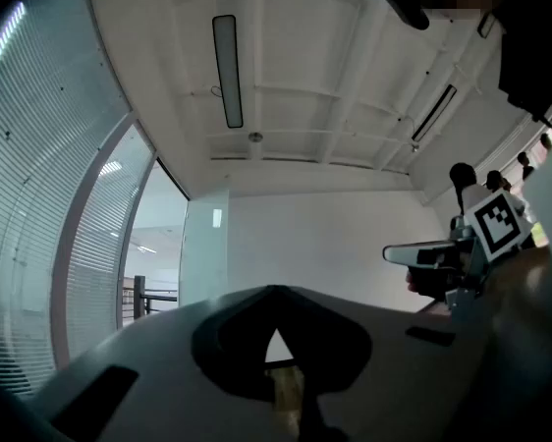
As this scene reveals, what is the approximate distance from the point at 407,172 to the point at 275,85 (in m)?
4.206

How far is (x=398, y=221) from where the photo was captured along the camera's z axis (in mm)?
2483

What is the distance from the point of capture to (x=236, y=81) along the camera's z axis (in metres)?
1.041

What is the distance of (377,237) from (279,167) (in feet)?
7.584

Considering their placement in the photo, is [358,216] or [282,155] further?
[282,155]

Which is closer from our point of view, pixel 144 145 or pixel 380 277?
pixel 144 145

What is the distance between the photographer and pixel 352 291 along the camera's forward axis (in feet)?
6.431

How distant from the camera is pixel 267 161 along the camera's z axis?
2956 mm

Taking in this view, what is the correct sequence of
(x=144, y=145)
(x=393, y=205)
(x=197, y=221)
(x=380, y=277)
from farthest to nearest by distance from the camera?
(x=393, y=205) > (x=380, y=277) > (x=197, y=221) > (x=144, y=145)

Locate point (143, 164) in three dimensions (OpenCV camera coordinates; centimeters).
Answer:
(-116.7, -48.2, 98.8)

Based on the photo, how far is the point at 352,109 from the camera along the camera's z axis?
6.536 feet

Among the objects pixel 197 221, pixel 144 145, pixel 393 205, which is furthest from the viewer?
pixel 393 205

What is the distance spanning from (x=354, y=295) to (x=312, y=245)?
993 mm

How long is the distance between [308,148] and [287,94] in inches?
49.84

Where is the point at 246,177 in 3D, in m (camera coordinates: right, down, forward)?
(-0.583, -0.847, 2.753)

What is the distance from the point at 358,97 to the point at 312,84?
2.528ft

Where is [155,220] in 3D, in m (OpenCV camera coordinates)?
(-2.229, 0.017, 2.304)

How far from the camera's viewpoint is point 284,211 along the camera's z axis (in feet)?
7.711

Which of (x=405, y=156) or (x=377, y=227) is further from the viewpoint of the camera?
(x=405, y=156)

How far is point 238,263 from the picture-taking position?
1.983 meters

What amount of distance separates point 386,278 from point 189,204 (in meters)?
3.301

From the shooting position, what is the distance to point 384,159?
9.331ft

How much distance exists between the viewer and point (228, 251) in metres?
2.034
